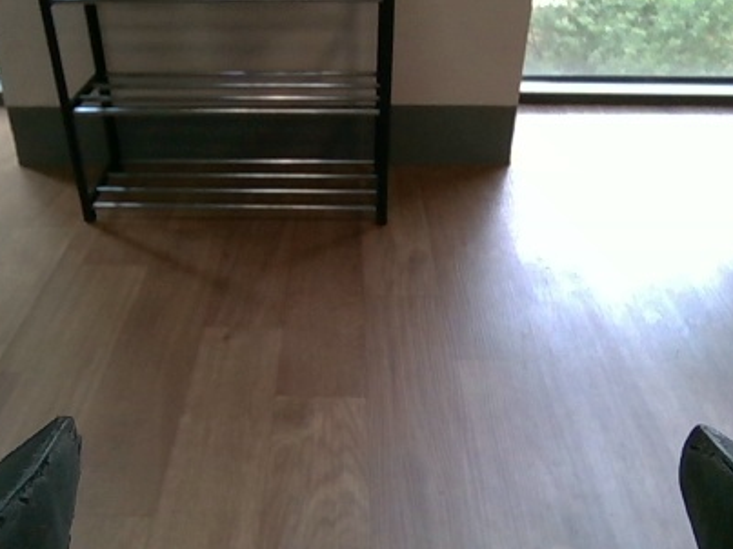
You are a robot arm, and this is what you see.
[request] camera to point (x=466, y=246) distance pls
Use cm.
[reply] roughly 114 centimeters
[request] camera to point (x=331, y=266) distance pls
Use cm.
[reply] roughly 108 centimeters
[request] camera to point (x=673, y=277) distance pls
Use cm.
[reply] roughly 109 centimeters
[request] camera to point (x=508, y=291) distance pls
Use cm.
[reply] roughly 104 centimeters
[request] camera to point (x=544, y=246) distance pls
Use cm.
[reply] roughly 114 centimeters
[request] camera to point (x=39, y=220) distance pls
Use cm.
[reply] roughly 116 centimeters
